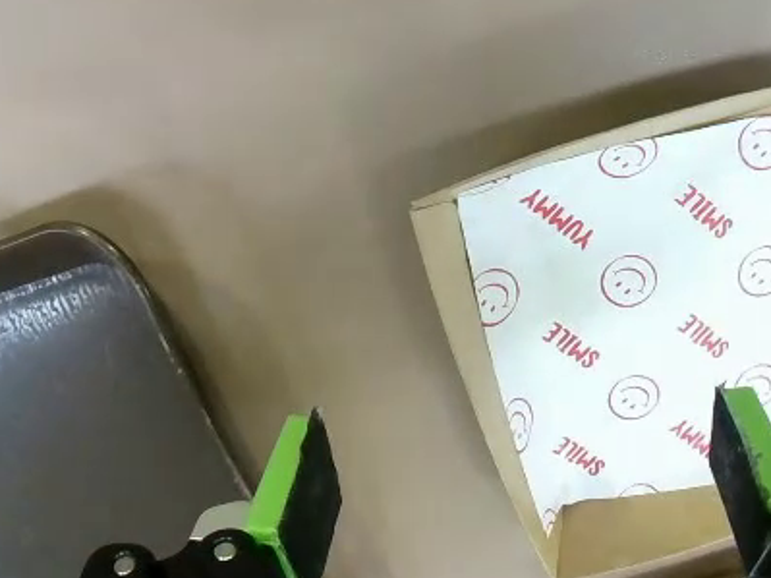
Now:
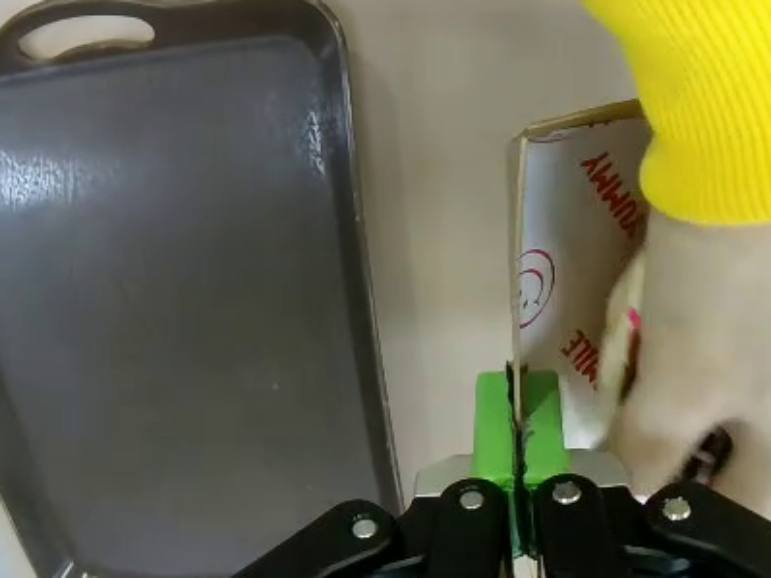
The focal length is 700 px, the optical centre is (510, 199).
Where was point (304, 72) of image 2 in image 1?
[131, 306]
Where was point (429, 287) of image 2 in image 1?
[386, 534]
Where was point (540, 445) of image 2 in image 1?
moved
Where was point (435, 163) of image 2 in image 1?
[342, 394]
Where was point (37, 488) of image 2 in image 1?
out of view
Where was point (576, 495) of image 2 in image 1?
on the gripper
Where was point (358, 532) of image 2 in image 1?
on the gripper
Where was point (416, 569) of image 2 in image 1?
on the gripper
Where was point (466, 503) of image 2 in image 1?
on the gripper
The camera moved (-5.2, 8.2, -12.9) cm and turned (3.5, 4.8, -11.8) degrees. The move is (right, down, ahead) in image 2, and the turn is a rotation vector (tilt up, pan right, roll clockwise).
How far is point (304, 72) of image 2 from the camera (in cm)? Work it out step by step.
In image 1: (131, 306)
Lens distortion: too large to triangulate
Estimated depth ≈ 32.9 cm
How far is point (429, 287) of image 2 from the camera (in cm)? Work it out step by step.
In image 1: (386, 534)
Lens distortion: too large to triangulate
Estimated depth ≈ 35.8 cm
